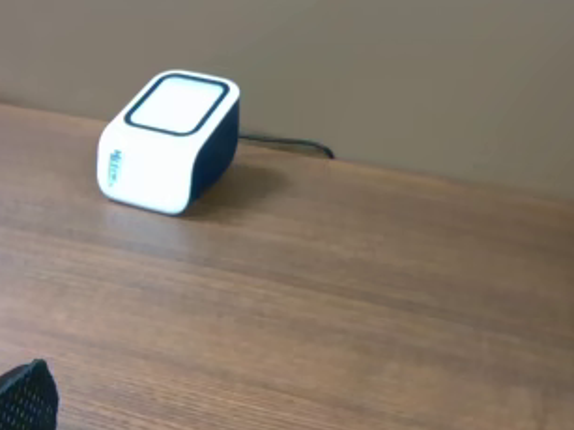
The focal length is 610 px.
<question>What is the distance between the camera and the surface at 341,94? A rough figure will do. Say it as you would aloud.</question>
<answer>Six hundred fifteen millimetres</answer>
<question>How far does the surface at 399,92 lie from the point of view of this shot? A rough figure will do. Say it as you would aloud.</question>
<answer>Five hundred ninety-six millimetres</answer>
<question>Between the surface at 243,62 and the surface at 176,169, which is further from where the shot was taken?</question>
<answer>The surface at 243,62</answer>
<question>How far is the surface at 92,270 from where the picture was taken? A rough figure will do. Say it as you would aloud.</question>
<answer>Four hundred forty-nine millimetres</answer>
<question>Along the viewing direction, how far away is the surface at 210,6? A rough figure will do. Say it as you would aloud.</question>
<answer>Six hundred nine millimetres</answer>
